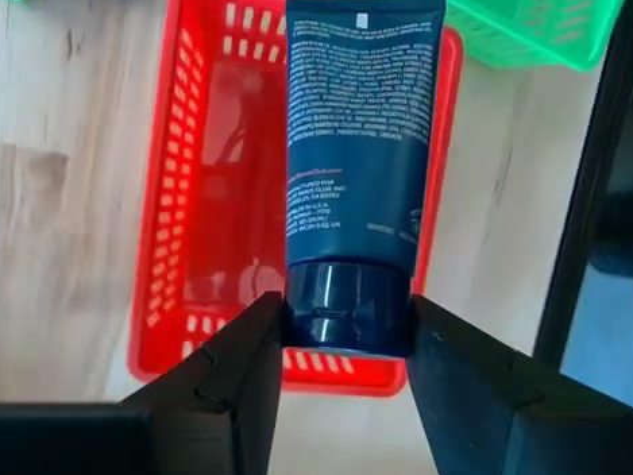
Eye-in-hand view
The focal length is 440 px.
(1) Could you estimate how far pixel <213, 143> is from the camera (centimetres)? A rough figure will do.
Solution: 21 centimetres.
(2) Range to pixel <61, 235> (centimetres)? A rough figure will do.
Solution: 20 centimetres.
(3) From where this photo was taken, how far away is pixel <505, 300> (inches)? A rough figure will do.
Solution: 10 inches.
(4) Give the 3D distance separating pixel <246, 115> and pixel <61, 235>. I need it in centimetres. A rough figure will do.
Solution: 11 centimetres.
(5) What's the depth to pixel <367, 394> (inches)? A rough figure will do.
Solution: 8 inches.
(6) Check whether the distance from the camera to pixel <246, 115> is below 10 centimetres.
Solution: No.
